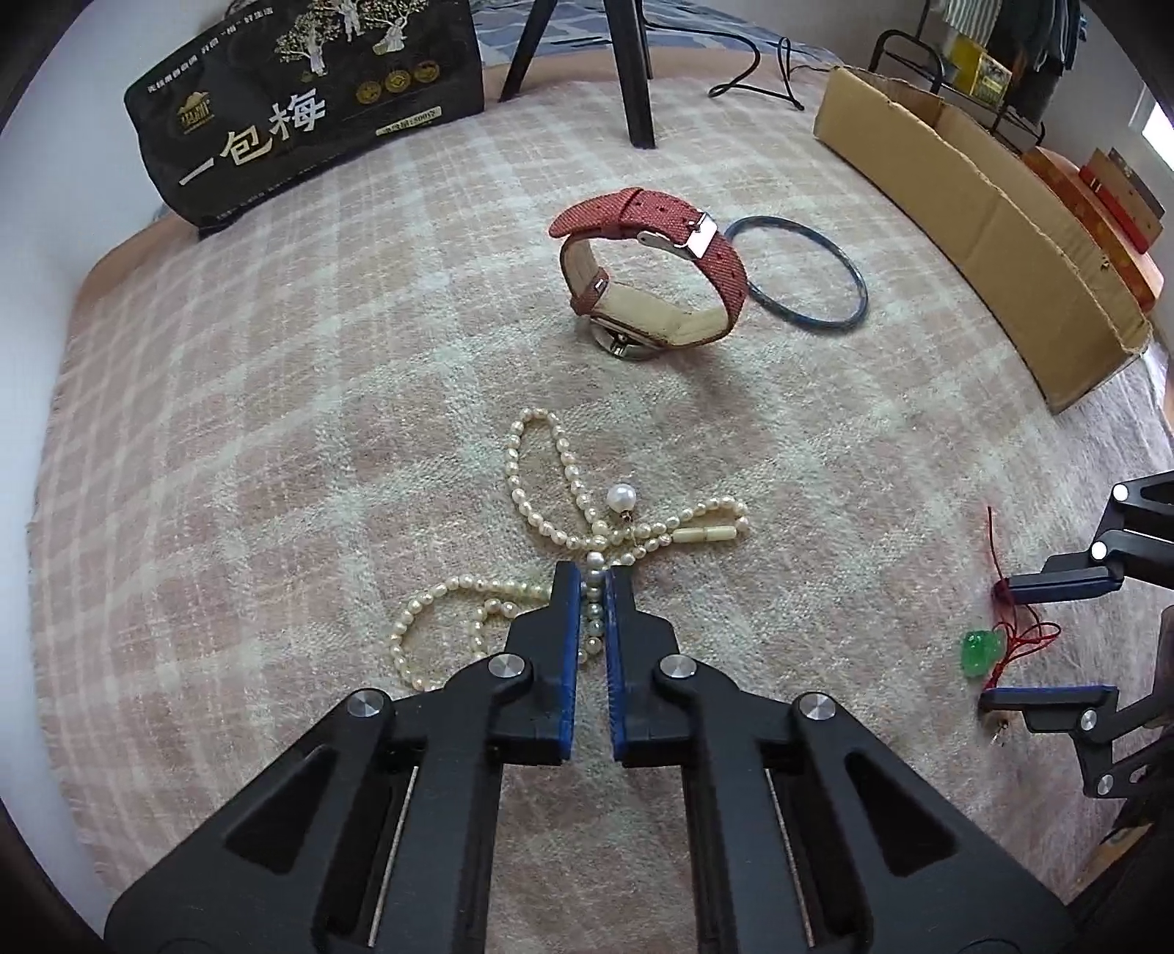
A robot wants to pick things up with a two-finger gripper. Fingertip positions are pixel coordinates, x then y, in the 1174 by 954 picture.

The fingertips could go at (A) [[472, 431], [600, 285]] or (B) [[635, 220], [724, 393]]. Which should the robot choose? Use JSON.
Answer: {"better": "B", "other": "finger_hits_object"}

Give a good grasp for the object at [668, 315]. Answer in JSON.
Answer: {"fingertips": [[525, 268], [764, 307]]}

